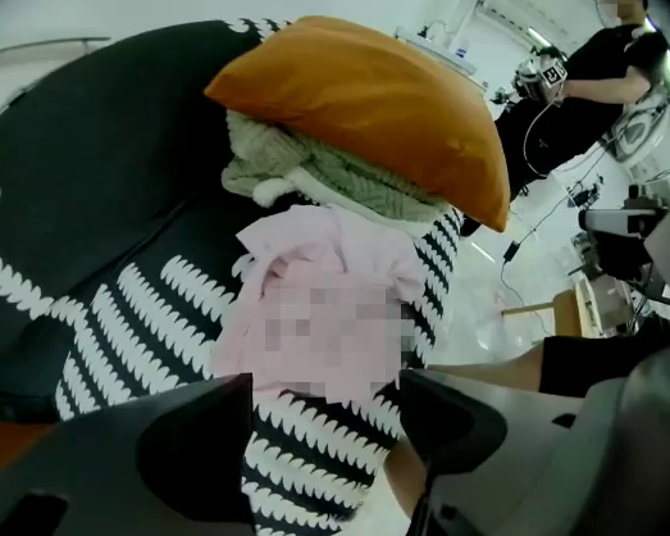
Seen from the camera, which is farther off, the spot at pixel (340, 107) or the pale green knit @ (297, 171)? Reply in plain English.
My answer is the pale green knit @ (297, 171).
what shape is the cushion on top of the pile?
It's roughly rectangular with pointed corners and a plump middle.
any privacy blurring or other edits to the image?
yes, some patches are pixelated
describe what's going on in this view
A gripper's dark jaws are reaching toward a pink garment lying on a black and white patterned surface, with a green knit and an orange cushion piled behind it. In the background, a person in black is holding some equipment in a bright room with cables on the floor. Someone's bare limb and dark clothing also show at the right.
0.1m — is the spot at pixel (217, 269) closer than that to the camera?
no
